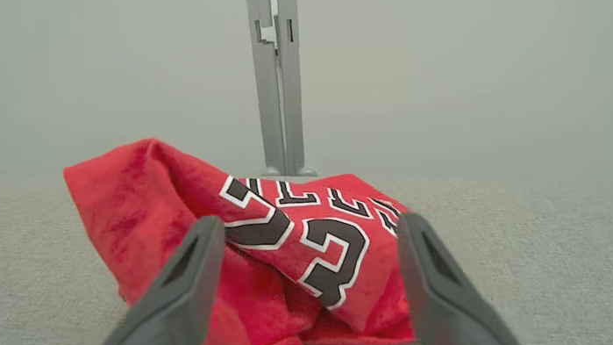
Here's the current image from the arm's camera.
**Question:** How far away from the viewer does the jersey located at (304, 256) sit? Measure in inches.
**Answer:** 8.9 in

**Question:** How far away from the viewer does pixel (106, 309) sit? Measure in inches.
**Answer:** 11.8 in

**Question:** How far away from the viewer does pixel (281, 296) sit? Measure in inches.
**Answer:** 9.6 in

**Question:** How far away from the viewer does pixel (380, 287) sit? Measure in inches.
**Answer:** 9.8 in

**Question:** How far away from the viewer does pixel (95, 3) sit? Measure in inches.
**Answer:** 28.2 in

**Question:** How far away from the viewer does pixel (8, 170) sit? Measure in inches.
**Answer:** 34.6 in

